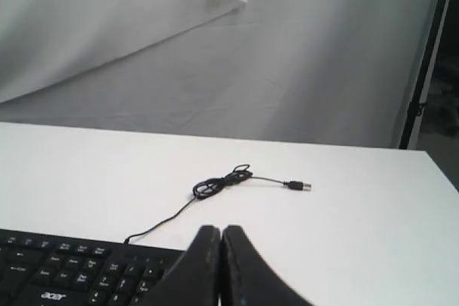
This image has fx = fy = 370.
the keyboard located at column 45, row 288 along-axis distance ahead of gripper = 0.181 m
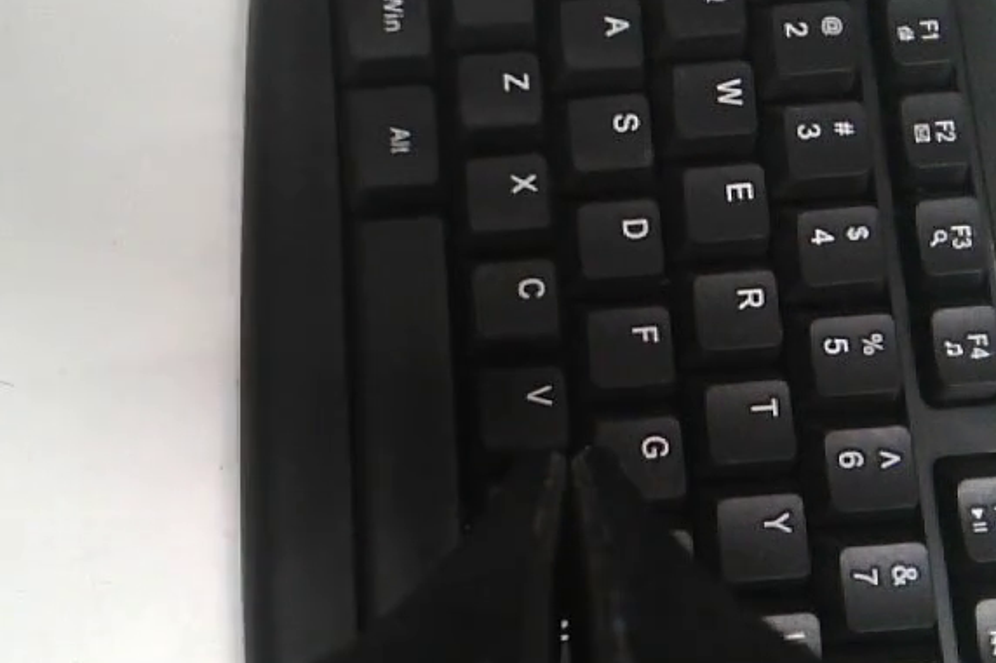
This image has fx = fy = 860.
the keyboard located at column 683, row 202 along-axis distance ahead of gripper = 0.048 m
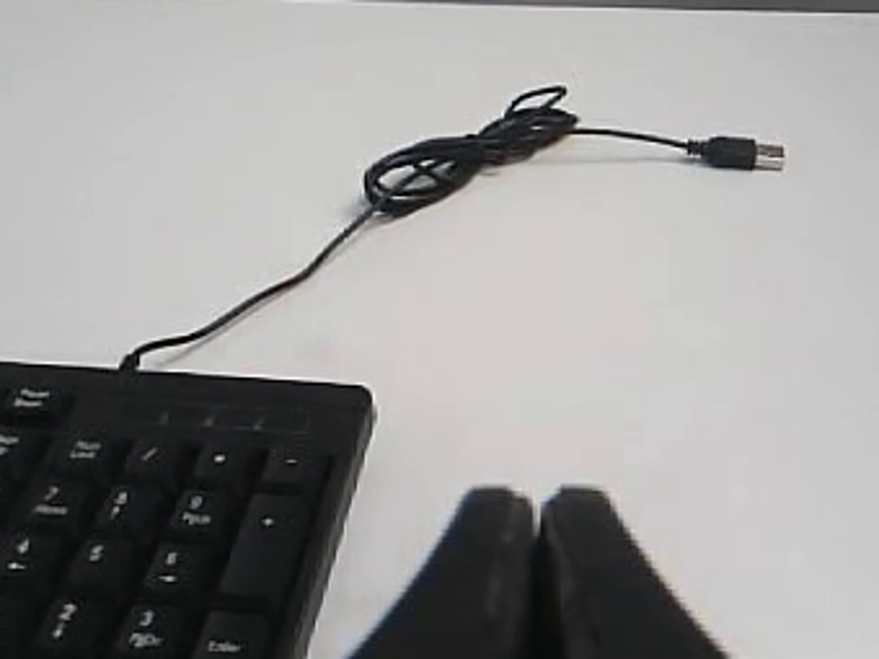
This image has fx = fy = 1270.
the keyboard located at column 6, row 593 along-axis distance ahead of gripper = 0.161 m
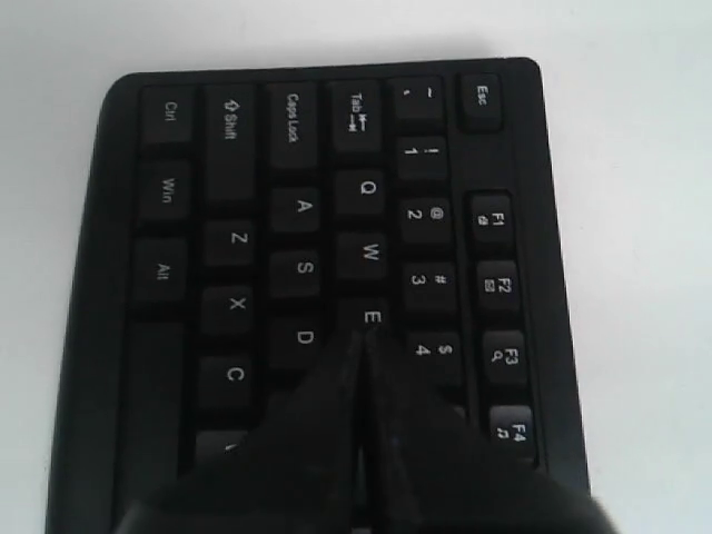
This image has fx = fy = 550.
the keyboard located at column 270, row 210 along-axis distance ahead of gripper = 0.053 m
